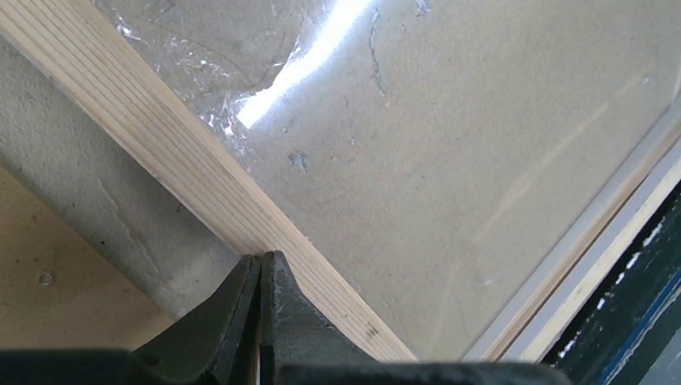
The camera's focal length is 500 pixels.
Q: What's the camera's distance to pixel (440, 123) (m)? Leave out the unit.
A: 0.201
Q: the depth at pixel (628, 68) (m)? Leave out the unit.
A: 0.265
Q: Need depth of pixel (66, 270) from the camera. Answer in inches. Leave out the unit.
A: 5.2
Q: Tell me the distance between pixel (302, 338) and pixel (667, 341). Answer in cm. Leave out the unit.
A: 40.8
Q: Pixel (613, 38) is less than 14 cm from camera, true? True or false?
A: False.
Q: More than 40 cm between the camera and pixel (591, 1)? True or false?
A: False.
